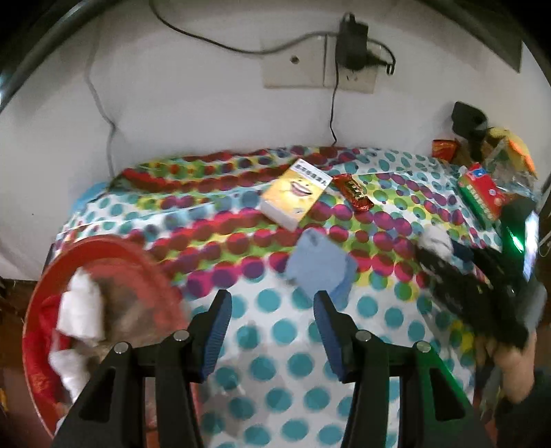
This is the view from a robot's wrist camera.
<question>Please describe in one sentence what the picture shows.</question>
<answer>Black gripper fingers extend over a table with a colourful patterned covering, on which rest a crumpled blue-grey item, a yellow and white box, a small red and dark item and a round red container holding white objects.</answer>
<question>Let me check the distance from the point near (x=355, y=191) to the blue folded cloth near (x=320, y=269). Round it.</question>
<answer>0.13 metres</answer>
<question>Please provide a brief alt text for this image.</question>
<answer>Gripper above assorted items on a patterned tablecloth</answer>
<question>Guess how far the yellow box near (x=296, y=193) is from the lens. Round it.</question>
<answer>0.23 metres</answer>
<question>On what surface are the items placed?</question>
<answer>A table with a multicoloured, patterned covering</answer>
<question>If I'm looking through this camera, how far away is the red basin near (x=103, y=262)? Round it.</question>
<answer>0.22 metres</answer>
